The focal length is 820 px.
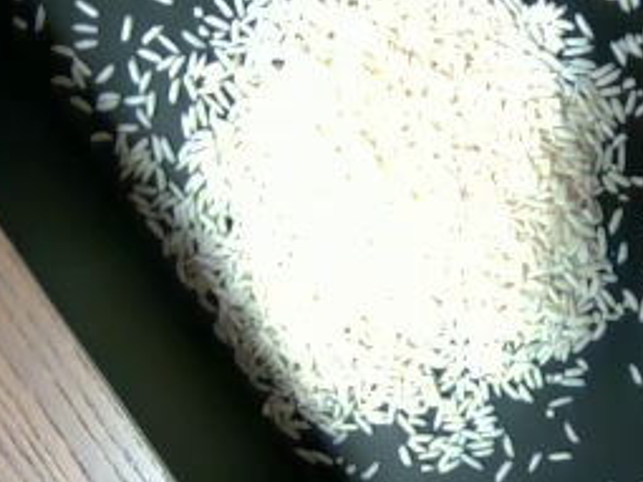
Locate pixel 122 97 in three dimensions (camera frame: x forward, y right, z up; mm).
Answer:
(227, -49, 37)

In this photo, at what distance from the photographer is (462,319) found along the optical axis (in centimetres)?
21.0

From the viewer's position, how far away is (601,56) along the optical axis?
0.631ft

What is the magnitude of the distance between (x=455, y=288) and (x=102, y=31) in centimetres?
11.1

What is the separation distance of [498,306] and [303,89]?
0.241 ft

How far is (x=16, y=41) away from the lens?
0.761ft

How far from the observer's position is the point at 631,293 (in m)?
0.20

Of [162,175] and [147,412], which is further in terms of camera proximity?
[162,175]

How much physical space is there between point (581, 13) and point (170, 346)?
13.3 centimetres

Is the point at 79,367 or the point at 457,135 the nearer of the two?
the point at 457,135

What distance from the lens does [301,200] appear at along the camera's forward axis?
0.712ft

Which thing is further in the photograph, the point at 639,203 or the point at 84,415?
the point at 84,415

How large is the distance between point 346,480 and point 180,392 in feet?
0.17

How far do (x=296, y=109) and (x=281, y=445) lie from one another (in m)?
0.09

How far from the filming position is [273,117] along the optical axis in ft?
0.71

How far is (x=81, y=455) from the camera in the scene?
0.813 feet

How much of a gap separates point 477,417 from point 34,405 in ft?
0.41

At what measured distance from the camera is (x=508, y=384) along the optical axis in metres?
0.21

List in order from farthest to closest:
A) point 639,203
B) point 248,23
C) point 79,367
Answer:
point 79,367, point 248,23, point 639,203

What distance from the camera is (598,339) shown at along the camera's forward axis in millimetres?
201

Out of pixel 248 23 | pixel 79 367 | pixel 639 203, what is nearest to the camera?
pixel 639 203

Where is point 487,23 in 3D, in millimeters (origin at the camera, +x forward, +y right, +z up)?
(199, 41, 53)

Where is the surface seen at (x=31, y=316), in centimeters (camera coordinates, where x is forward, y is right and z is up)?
(24.6, -7.7, -2.1)
